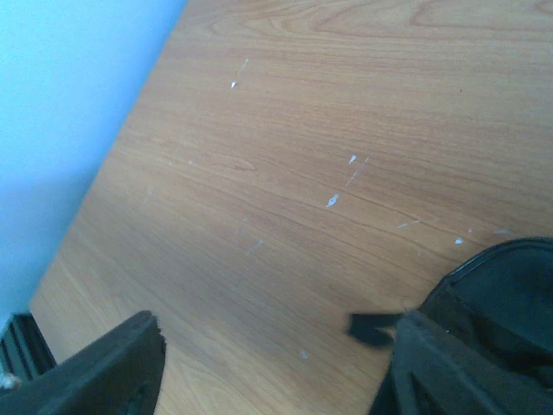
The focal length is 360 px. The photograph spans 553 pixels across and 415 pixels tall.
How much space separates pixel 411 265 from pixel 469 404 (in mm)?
194

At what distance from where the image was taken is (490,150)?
0.237m

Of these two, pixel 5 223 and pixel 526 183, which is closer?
pixel 526 183

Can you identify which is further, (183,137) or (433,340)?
(183,137)

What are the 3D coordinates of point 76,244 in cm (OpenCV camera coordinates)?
(-30.2, 5.6, 53.5)

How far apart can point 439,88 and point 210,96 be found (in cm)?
28.0

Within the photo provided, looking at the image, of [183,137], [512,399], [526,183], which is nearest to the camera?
[512,399]

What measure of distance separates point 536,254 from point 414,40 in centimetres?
20.8

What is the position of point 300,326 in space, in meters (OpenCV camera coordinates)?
(0.019, 0.092, 0.278)

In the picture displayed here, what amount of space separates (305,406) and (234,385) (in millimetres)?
68

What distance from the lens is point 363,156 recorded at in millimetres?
293

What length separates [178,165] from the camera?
443 mm

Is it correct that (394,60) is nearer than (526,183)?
No

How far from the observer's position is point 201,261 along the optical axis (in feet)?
1.197

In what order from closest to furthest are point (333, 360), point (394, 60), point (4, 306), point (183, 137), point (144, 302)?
point (333, 360), point (394, 60), point (144, 302), point (183, 137), point (4, 306)

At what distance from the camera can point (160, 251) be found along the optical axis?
0.410 meters

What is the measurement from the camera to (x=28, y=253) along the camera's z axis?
0.582 meters

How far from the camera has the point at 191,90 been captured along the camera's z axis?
482 millimetres

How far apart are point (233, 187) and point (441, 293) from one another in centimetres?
23.0

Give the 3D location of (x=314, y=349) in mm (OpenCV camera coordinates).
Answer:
(28, 105, 265)

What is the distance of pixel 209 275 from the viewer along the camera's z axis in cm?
35.1

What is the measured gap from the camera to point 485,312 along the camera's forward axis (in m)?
0.176

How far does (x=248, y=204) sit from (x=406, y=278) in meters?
0.166
